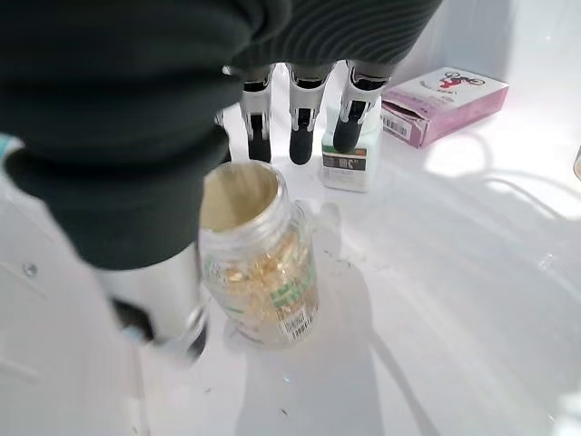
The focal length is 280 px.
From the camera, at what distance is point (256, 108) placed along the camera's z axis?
0.115m

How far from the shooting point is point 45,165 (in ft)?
0.138

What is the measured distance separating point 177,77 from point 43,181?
2.6 centimetres

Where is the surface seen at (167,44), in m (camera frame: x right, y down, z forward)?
(-0.016, -0.023, 0.037)

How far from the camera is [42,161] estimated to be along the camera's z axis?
42 mm

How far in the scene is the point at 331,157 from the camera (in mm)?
217

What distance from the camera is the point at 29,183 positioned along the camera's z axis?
42 mm

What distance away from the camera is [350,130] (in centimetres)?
13.2

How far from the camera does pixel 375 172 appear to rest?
219 millimetres

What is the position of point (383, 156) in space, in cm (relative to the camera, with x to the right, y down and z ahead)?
(8.5, -5.5, 24.2)

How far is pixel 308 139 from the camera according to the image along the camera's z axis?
139mm

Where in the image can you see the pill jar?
[259, 259]
